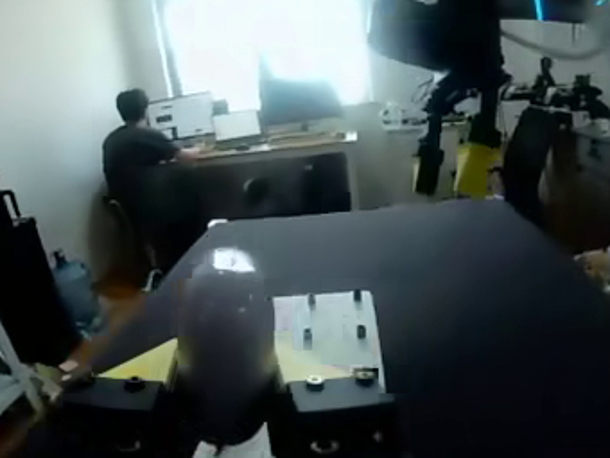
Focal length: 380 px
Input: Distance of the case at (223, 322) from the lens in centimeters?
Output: The case at (223, 322) sits about 9.0 cm away.
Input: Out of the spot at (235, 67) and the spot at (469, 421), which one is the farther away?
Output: The spot at (235, 67) is more distant.
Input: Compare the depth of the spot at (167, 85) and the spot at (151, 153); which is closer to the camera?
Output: The spot at (151, 153), by the look of it.
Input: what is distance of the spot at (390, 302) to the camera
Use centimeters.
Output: It's 47.3 cm away.
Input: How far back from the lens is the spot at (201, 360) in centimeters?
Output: The camera is 8.8 cm from the spot at (201, 360).
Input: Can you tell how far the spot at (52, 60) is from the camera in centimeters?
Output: Its depth is about 189.8 cm.
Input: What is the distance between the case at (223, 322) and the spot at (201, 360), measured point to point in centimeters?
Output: I get 1.1 cm.
